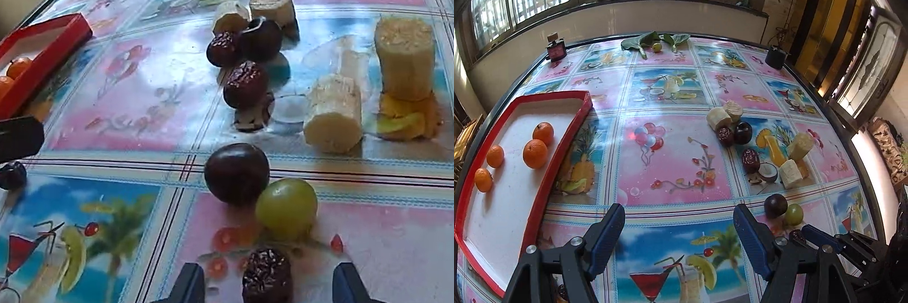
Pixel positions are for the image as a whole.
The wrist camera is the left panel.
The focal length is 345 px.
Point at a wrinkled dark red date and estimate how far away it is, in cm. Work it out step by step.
Pixel: (266, 281)
Opposite edges: (242, 283), (293, 283)
Apparent size = 293 − 242 = 51 px
Real size ≈ 1.7 cm
Distance = focal length × real size ÷ apparent size = 345 × 1.7 ÷ 51 = 11.5 cm
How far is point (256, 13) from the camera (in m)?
0.21
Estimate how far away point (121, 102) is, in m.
0.21
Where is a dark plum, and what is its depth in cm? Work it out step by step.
Pixel: (237, 173)
Opposite edges: (218, 199), (254, 146)
Apparent size = √((254 − 218)² + (199 − 146)²) = 64 px
Real size ≈ 2.6 cm
Distance = focal length × real size ÷ apparent size = 345 × 2.6 ÷ 64 = 14.0 cm
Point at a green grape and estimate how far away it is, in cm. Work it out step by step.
Pixel: (286, 207)
Opposite edges: (283, 244), (289, 178)
Apparent size = √((289 − 283)² + (244 − 178)²) = 66 px
Real size ≈ 2.5 cm
Distance = focal length × real size ÷ apparent size = 345 × 2.5 ÷ 66 = 13.1 cm
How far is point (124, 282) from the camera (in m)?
0.14
